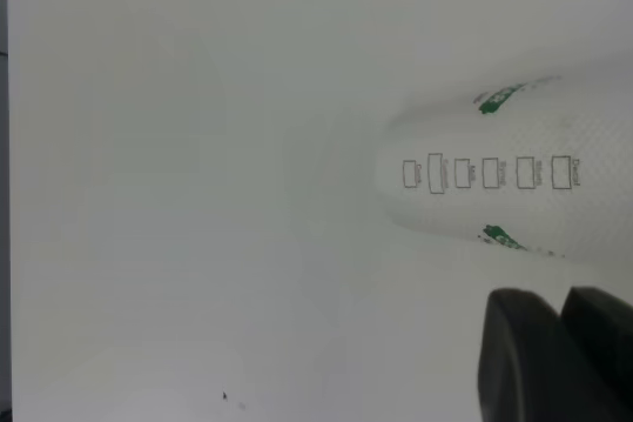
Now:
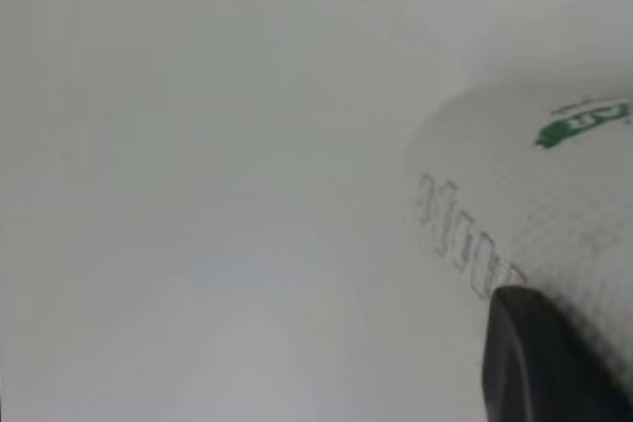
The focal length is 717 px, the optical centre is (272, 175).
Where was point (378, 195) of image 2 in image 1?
[373, 170]
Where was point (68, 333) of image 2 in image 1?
[95, 346]
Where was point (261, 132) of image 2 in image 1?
[278, 144]
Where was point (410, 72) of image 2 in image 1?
[390, 86]
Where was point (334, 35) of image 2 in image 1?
[333, 70]
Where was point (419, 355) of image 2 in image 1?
[412, 272]
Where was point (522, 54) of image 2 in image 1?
[462, 65]
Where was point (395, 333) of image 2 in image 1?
[393, 262]
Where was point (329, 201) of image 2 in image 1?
[336, 182]
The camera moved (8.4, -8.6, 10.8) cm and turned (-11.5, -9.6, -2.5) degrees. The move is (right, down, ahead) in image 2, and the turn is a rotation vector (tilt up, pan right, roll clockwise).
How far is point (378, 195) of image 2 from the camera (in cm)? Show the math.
Same point in image 1: (373, 170)
Lens distortion: small
Corrected for the turn = (373, 170) rotated by (11.5, 9.6, 2.5) degrees = (507, 28)
Disparity in y = 28 - 195 = -167 px
Pixels from centre = 28 - 175 = -147 px
Depth = (focal length × move down - pixels from centre × move ahead) / disparity = (717 × (-8.6) - (-147) × 10.8) / (-167) = (-6166.2 - (-1587.6)) / (-167) = -4578.6 / (-167) = 27.4 cm
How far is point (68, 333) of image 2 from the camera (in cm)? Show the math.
Same point in image 1: (95, 346)
Lens distortion: small
Corrected for the turn = (95, 346) rotated by (11.5, 9.6, 2.5) degrees = (218, 191)
Disparity in x = 218 - 68 = 150 px
Pixels from centre = 218 - 272 = -54 px
Depth = (focal length × move right - pixels from centre × move ahead) / disparity = (717 × 8.4 - (-54) × 10.8) / 150 = (6022.8 - (-583.2)) / 150 = 6606 / 150 = 44.0 cm
